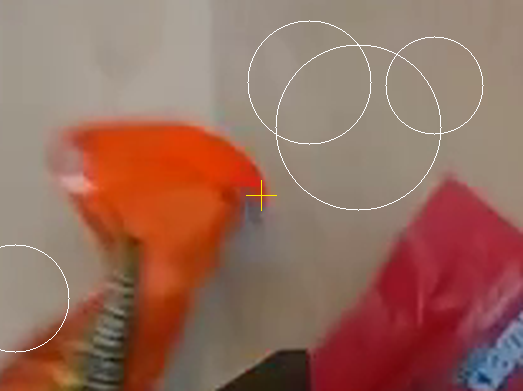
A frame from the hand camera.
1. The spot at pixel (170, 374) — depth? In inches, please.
6.0
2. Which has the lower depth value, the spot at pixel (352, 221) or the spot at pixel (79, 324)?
spot at pixel (79, 324)
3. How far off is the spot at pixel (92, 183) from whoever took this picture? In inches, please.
5.7
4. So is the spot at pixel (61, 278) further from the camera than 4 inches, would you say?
yep
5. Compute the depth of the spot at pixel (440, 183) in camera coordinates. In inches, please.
6.6
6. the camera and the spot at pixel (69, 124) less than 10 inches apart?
yep
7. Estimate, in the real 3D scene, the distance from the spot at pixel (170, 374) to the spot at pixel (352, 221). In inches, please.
1.8
